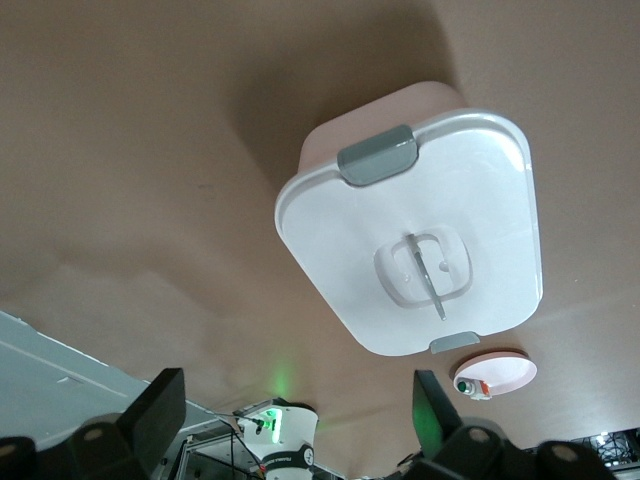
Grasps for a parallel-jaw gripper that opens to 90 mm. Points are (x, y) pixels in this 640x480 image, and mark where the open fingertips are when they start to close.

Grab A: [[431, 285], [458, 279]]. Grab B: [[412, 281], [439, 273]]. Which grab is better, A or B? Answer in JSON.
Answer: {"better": "B", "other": "misses"}

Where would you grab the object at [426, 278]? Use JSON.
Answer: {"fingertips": [[413, 282], [439, 274]]}

